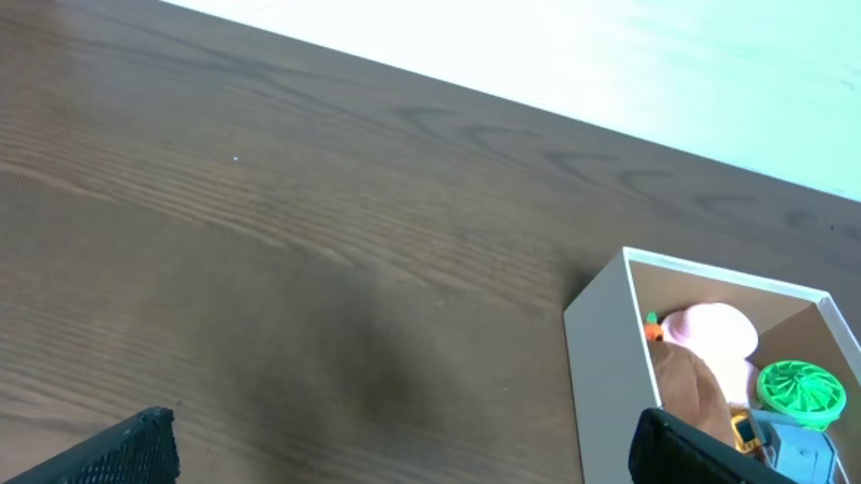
Q1. Along the gripper's forward direction, how far do the fingertips have left to the green round toy seen at 800,390?
A1. 20.4 cm

Q2. Sideways distance, fingertips to the green round toy seen at 800,390?
A2. 29.9 cm to the right

